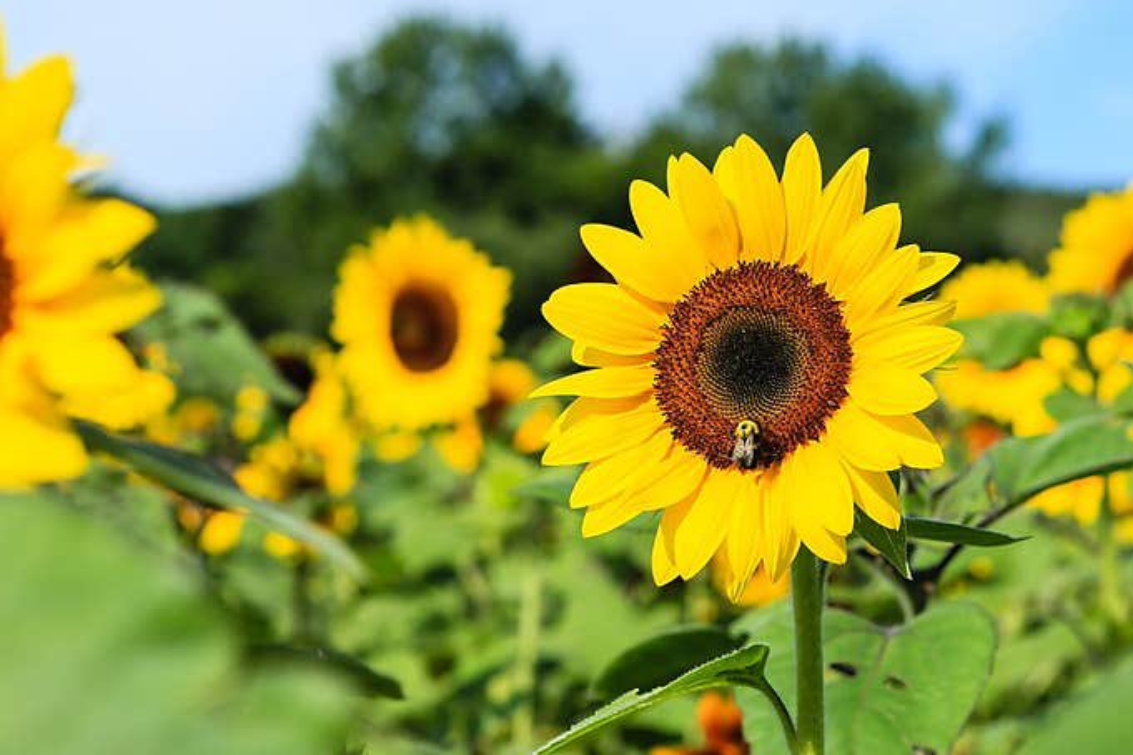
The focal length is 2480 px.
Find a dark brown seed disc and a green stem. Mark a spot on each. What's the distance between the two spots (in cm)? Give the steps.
Dark brown seed disc: at (752, 361), depth ≈ 91.2 cm
Green stem: at (809, 704), depth ≈ 79.6 cm
Difference in the image plane ≈ 11.5 cm
Depth difference = 91.2 − 79.6 = 11.6 cm
Straight-line distance = √(difference in the image plane² + depth difference²) = √(11.5² + 11.6²) = 16.3 cm
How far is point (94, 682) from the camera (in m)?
0.462
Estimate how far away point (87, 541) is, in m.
0.466
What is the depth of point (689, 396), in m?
0.929
